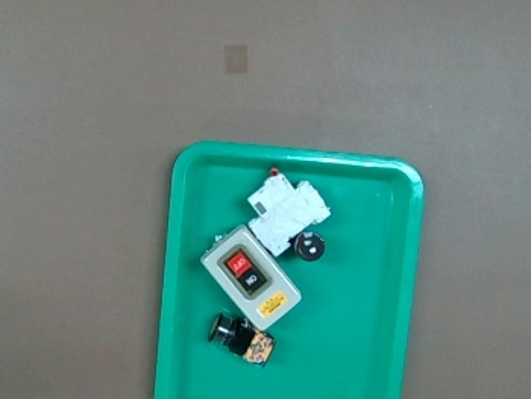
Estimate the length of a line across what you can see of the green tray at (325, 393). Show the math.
Physical span ≈ 26.1 cm
Edge pixels: (163, 292), (409, 313)
Apparent span = sqrt((409 - 163)^2 + (313 - 292)^2) = 247 px
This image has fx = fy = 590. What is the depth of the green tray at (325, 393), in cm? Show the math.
Depth = focal length * physical span / apparent span = 590 * 26.1 / 247 = 62.3 cm
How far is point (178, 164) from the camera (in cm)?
60.3
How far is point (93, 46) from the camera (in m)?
0.621
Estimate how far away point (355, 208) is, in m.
0.634
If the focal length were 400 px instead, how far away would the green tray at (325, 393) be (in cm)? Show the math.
Depth = focal length * physical span / apparent span = 400 * 26.1 / 247 = 42.3 cm
